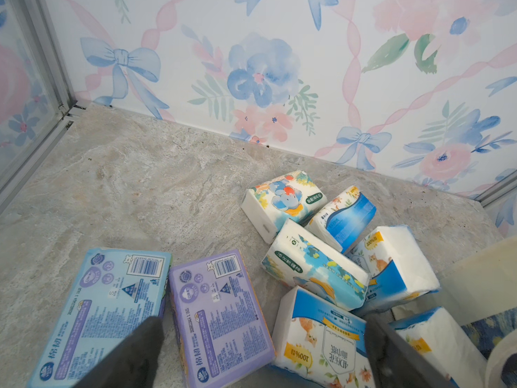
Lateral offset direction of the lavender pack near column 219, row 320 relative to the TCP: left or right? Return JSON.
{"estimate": "left"}
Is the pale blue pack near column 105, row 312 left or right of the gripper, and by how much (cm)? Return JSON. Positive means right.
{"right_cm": -16.9}
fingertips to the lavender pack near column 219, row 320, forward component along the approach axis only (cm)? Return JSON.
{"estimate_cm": 12.2}
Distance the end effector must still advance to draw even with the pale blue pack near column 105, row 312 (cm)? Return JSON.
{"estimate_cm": 10.6}
